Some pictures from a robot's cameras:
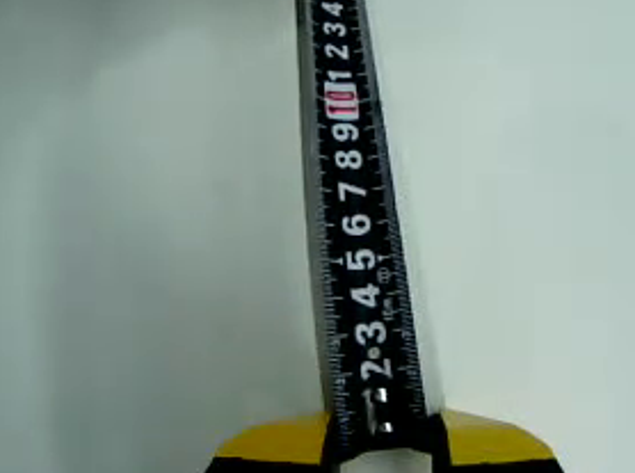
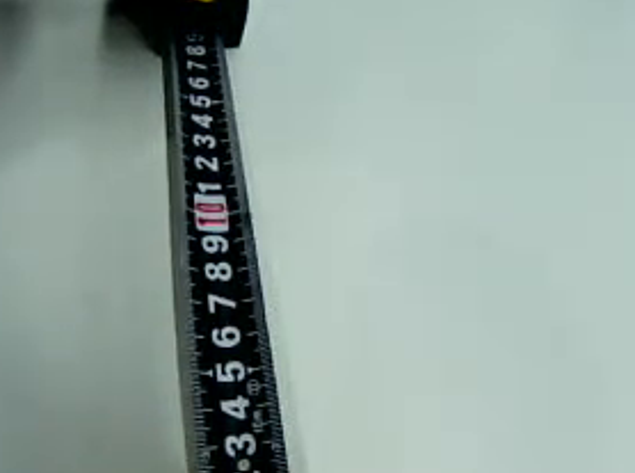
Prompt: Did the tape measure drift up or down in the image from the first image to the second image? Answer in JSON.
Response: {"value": "down"}

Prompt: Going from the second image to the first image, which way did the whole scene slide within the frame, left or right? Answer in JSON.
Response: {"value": "right"}

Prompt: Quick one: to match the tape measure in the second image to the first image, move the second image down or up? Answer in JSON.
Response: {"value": "up"}

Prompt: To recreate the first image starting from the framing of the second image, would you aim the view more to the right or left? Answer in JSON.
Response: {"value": "left"}

